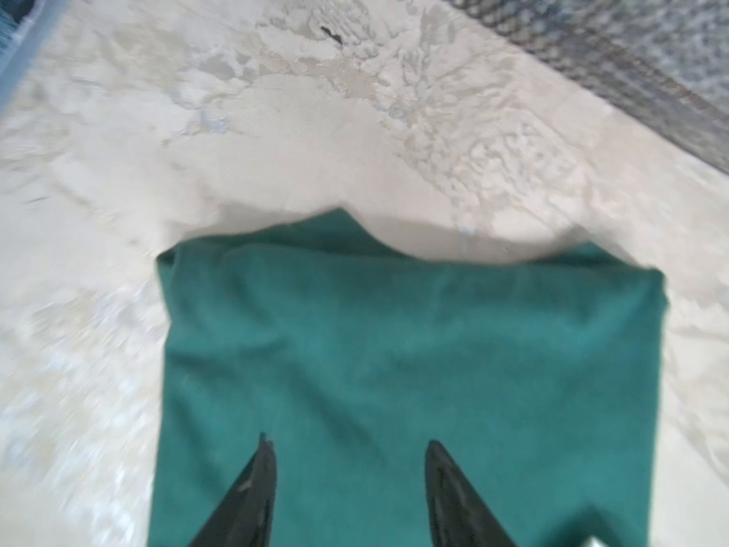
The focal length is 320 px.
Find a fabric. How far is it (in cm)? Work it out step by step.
Pixel: (353, 349)
Opposite edges: (164, 388), (657, 388)
Size in pixels = 657 - 164 = 493 px
Actual size ≈ 25.7 cm
Distance = focal length × actual size / size in pixels = 320 × 25.7 / 493 = 16.7 cm
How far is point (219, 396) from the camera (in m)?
0.15
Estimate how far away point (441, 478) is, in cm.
7.9
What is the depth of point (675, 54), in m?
0.20
